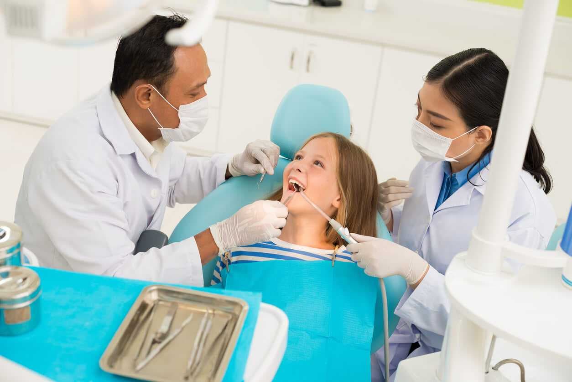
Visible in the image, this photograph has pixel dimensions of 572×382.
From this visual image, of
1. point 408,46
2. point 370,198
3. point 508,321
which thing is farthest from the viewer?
point 408,46

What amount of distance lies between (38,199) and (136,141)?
0.34 m

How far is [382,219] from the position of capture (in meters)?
1.96

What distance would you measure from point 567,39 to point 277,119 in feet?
7.75

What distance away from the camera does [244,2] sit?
3568 millimetres

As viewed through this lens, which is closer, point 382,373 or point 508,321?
point 508,321

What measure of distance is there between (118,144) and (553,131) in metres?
2.53

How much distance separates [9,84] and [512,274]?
387 cm

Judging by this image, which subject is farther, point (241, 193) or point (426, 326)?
point (241, 193)

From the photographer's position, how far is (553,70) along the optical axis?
312 cm

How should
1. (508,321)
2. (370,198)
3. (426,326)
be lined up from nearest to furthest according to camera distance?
(508,321) < (426,326) < (370,198)

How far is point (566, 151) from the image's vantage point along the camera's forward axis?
3.25m

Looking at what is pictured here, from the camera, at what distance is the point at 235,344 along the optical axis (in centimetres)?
92

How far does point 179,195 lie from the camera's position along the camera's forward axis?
2109mm

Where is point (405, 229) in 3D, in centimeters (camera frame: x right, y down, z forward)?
(39, 13, 192)

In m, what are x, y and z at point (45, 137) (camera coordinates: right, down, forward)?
(-0.68, -0.15, 1.63)

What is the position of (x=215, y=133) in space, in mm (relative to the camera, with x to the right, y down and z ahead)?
(-447, -367, 3699)

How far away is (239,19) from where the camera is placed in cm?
338

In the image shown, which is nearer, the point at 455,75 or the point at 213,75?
the point at 455,75

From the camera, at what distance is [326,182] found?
182cm

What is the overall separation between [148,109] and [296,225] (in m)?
0.58

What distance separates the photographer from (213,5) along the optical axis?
0.68 meters

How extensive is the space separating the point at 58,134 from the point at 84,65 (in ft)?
7.64
